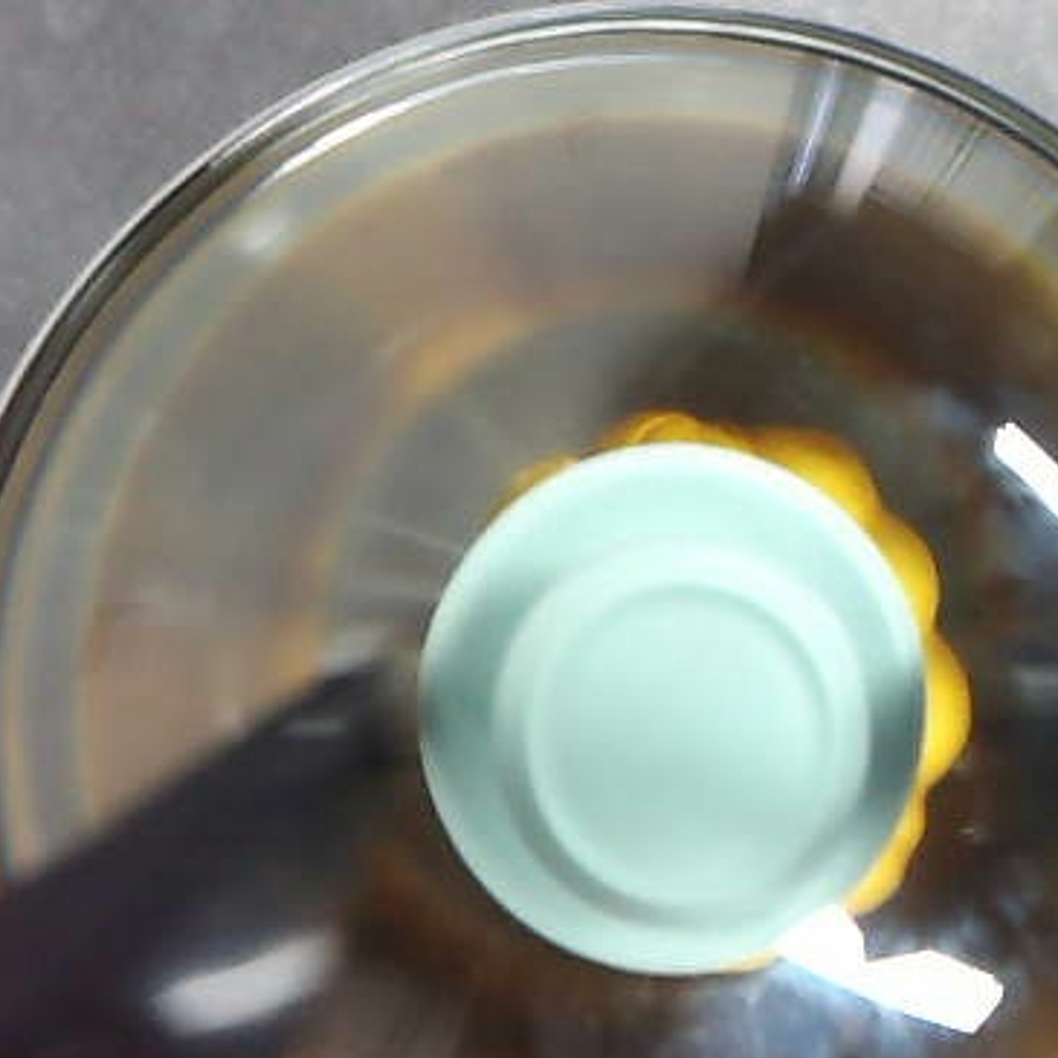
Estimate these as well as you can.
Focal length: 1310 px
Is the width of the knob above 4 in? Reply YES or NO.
NO
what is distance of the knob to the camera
Approximately 4.0 in.
